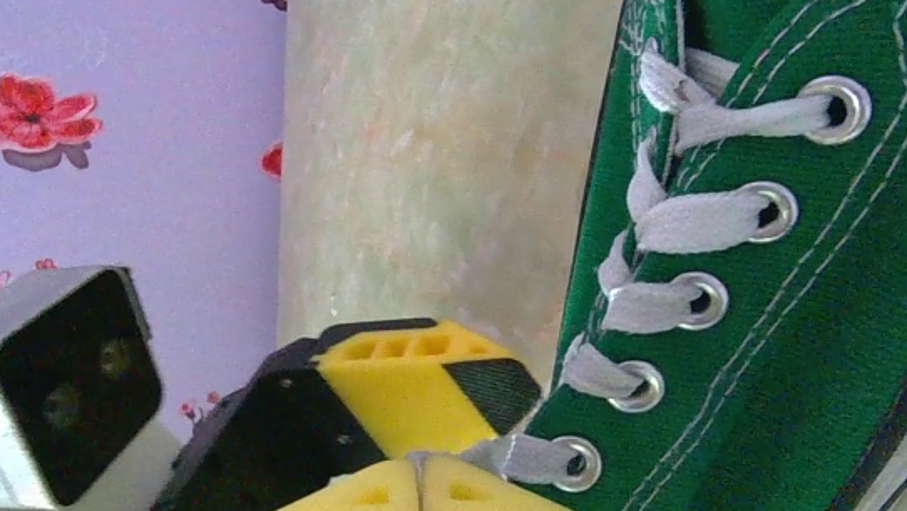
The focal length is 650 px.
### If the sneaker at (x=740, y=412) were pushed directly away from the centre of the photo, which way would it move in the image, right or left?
Right.

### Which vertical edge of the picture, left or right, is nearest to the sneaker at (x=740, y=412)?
Right.

